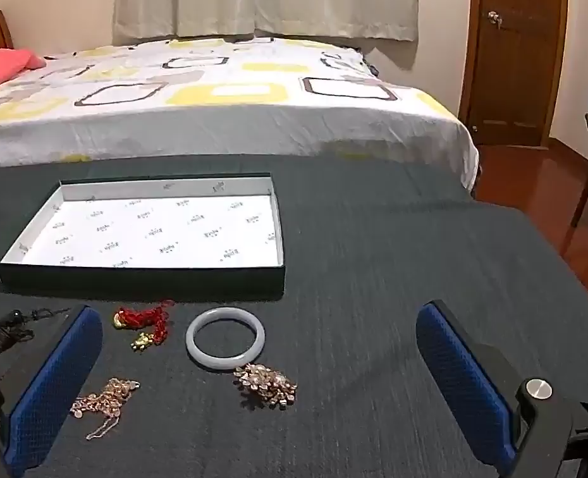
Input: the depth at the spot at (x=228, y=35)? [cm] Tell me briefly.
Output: The estimated depth of the spot at (x=228, y=35) from the camera is 180.4 centimetres.
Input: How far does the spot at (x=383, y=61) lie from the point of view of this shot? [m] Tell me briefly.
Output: The spot at (x=383, y=61) appears at a camera distance of 1.962 metres.
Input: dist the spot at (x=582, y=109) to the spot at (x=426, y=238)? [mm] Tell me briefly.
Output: The spot at (x=426, y=238) lies at a distance from the spot at (x=582, y=109) of about 2404 millimetres.
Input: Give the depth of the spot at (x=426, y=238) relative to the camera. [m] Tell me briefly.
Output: The distance between the lens and the spot at (x=426, y=238) is 0.473 metres.
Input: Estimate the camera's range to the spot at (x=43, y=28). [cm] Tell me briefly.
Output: The spot at (x=43, y=28) lies at roughly 169.3 centimetres from the camera.
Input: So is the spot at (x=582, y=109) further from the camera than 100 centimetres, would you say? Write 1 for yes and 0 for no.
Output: 1
